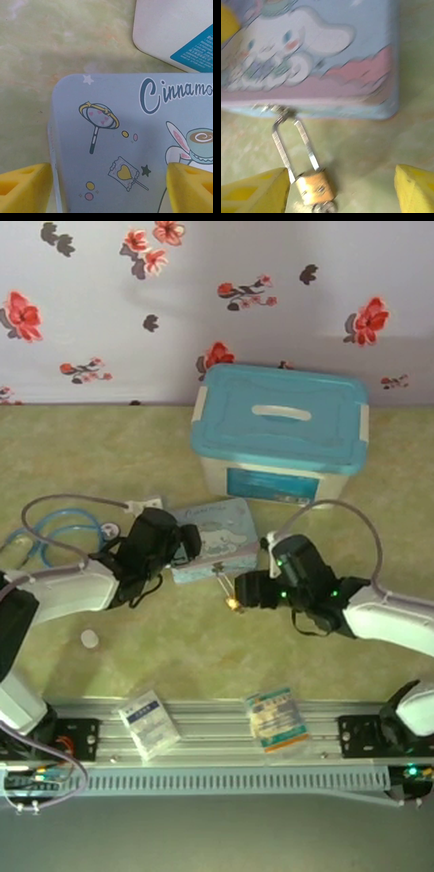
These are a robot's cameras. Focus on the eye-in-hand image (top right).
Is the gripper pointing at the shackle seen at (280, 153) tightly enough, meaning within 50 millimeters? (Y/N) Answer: N
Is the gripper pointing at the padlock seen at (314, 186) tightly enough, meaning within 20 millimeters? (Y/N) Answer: N
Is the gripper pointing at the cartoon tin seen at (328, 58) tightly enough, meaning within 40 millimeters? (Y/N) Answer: N
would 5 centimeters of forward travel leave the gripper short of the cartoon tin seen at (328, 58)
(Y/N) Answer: N
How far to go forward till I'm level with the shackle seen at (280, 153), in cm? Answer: ~7.3 centimeters
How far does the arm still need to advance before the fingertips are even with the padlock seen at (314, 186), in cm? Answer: ~3.2 centimeters
